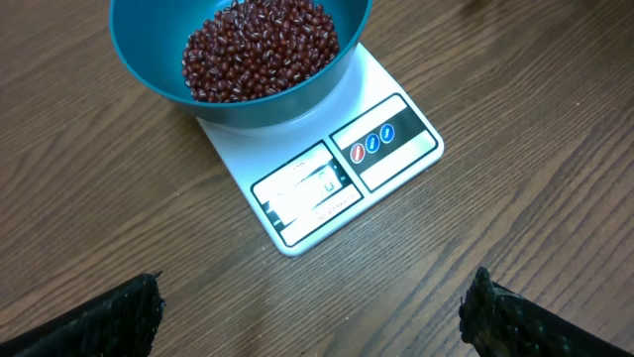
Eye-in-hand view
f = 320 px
Operator: quick one: wrist camera frame, up or down for the fingers to point at the bowl located at <153, 24>
Answer in a sentence.
Robot: Camera frame says up.
Operator: How far must the end effector move forward until its tips are level with the bowl located at <153, 24> (meters)? Tell me briefly.
Robot: Approximately 0.190 m.
Operator: Along the direction of approach, how far does the scale located at <315, 167> lie ahead of the tips (meters)? Tell me briefly.
Robot: Approx. 0.157 m.
Operator: The rectangular display located at <307, 191> — depth (meters)? Answer in a sentence.
Robot: It's roughly 0.244 m from the lens.
Operator: Lateral shift needed to align the end effector with the bowl located at <153, 24> (meters)? Tell me briefly.
Robot: 0.121 m left, approximately.
